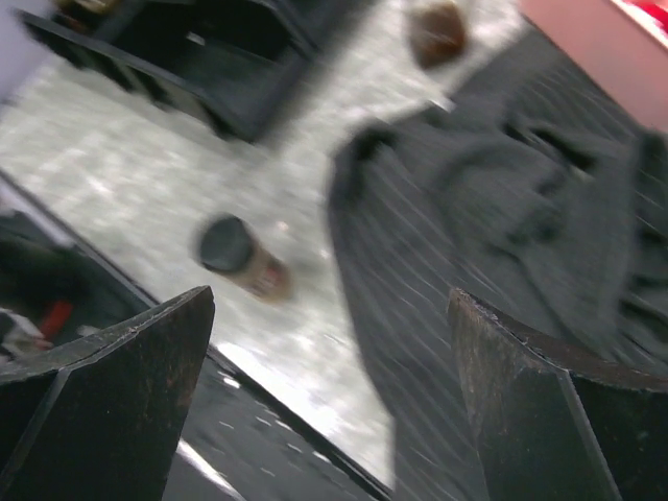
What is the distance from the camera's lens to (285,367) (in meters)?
0.342

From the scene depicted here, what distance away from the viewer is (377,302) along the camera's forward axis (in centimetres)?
30.2

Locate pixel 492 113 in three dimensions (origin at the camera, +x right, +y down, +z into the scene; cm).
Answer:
(11.9, -10.8, 32.4)

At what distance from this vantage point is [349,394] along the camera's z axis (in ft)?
1.072

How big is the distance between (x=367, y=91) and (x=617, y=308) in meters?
0.303

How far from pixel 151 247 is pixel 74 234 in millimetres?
94

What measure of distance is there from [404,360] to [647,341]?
14.8 centimetres

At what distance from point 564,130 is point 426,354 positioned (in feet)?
0.709

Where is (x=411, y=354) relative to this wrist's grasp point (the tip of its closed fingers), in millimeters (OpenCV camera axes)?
(54, 56, 138)

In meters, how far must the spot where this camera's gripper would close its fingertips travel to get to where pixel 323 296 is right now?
0.210

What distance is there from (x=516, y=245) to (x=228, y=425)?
0.267 m

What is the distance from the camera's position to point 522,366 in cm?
8.5

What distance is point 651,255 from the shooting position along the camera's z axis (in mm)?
242

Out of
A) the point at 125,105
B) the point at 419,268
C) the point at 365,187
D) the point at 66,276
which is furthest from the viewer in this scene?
the point at 125,105

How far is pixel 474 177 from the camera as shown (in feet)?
1.033

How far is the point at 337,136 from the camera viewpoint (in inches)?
16.22

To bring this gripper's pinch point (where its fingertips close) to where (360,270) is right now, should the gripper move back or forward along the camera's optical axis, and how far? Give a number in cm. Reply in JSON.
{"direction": "forward", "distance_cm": 17.0}

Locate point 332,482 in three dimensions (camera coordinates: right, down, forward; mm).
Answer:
(-8, 176, 306)

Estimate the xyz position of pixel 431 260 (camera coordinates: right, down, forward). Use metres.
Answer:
(0.068, 0.009, 0.315)

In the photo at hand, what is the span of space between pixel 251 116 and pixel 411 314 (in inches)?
9.34

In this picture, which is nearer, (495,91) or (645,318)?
(645,318)

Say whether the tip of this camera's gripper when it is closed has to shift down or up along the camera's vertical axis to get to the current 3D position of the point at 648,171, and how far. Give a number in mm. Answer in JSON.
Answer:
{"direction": "up", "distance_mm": 62}

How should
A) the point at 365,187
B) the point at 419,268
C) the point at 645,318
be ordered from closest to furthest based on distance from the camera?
the point at 645,318
the point at 419,268
the point at 365,187

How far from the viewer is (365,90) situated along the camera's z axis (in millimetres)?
426

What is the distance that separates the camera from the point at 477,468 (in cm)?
27.0

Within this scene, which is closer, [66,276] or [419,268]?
[419,268]

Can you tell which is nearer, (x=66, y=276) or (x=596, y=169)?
(x=596, y=169)
